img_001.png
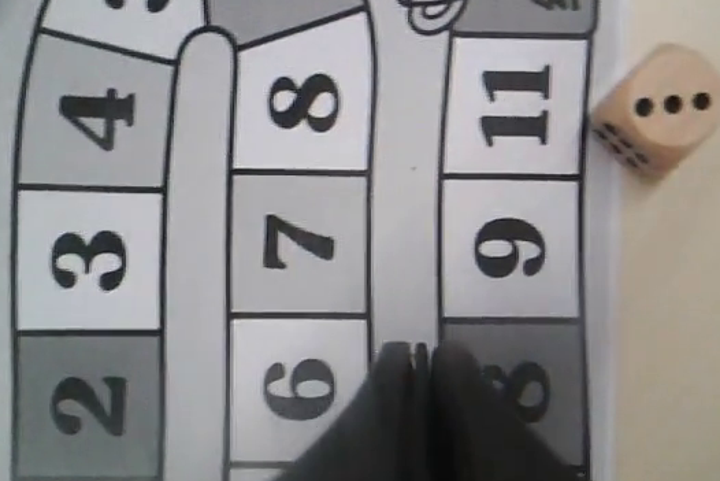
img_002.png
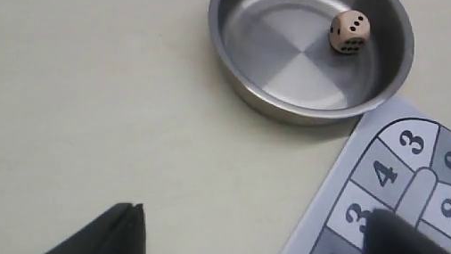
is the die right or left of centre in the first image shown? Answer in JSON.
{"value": "right"}

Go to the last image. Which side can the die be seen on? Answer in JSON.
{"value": "right"}

